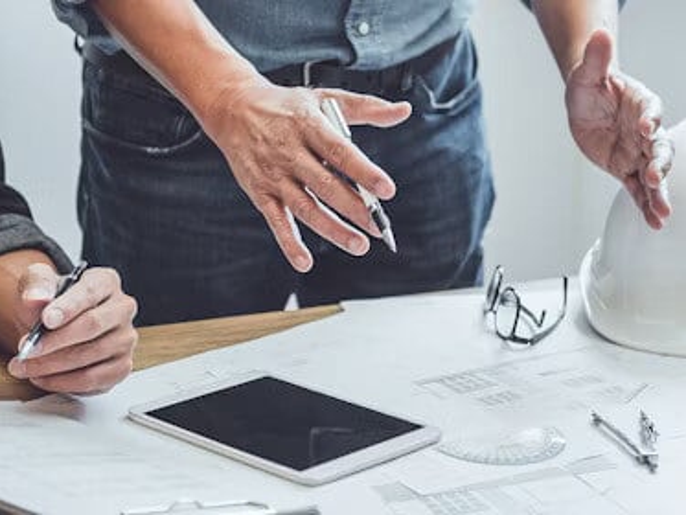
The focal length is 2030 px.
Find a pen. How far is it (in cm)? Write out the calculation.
Pixel: (363, 192)
Edge pixels: (326, 98), (394, 251)
Size in pixels = sqrt((394 - 326)^2 + (251 - 98)^2) = 167 px
True size: about 14.4 cm
Depth = focal length * true size / size in pixels = 2030 * 14.4 / 167 = 175.0 cm
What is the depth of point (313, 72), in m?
2.15
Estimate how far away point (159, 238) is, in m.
2.20
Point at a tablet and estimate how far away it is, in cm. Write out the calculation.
Pixel: (284, 429)
Edge pixels: (133, 407), (434, 440)
Size in pixels = sqrt((434 - 133)^2 + (440 - 407)^2) = 303 px
True size: about 25.0 cm
Depth = focal length * true size / size in pixels = 2030 * 25.0 / 303 = 167.5 cm
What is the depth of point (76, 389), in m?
1.74
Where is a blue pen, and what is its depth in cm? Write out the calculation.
Pixel: (39, 324)
Edge pixels: (19, 359), (81, 262)
Size in pixels = sqrt((81 - 19)^2 + (359 - 262)^2) = 115 px
True size: about 9.9 cm
Depth = focal length * true size / size in pixels = 2030 * 9.9 / 115 = 174.8 cm
